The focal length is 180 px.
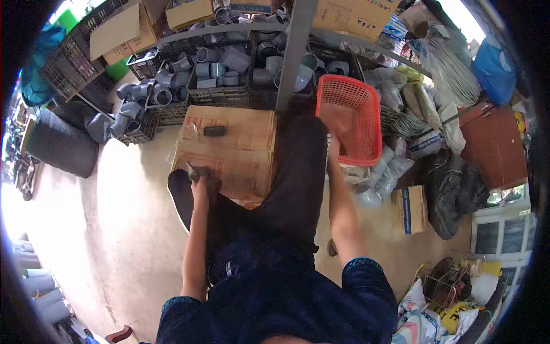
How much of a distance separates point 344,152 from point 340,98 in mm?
308

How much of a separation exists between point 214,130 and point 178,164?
9.63 inches

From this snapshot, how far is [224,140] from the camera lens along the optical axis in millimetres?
837

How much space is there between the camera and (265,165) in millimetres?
823

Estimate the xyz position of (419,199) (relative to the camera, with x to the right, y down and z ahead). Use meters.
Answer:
(1.010, 0.183, 0.893)

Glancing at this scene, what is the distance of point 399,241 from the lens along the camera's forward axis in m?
1.010

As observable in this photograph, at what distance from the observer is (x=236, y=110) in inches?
33.71

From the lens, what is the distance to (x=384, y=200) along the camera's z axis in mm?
1037

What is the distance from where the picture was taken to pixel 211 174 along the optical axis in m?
0.606

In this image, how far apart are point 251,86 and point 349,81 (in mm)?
530

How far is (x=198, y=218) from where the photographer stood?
1.598 ft

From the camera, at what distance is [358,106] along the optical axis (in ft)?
2.919

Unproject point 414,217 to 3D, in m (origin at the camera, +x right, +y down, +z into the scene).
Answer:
(0.952, 0.296, 0.882)

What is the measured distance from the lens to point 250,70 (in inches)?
34.95

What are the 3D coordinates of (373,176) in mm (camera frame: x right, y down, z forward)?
(666, 22, 1033)

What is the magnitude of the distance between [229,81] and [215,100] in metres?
0.137

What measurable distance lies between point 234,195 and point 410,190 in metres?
1.110

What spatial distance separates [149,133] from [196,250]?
959 millimetres
